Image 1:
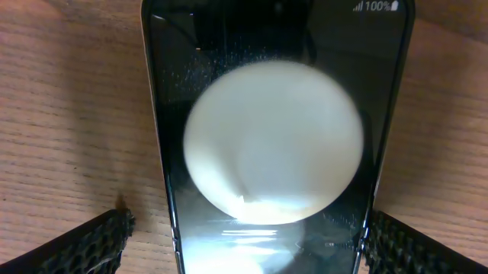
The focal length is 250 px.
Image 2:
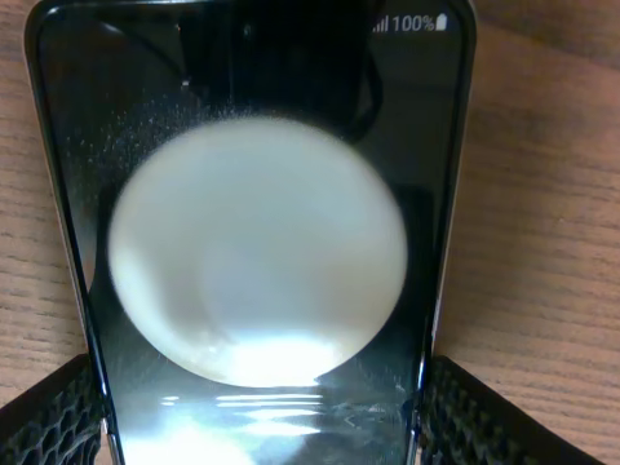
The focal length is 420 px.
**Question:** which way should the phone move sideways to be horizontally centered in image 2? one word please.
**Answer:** Right.

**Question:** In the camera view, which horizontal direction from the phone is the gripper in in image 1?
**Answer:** Left.

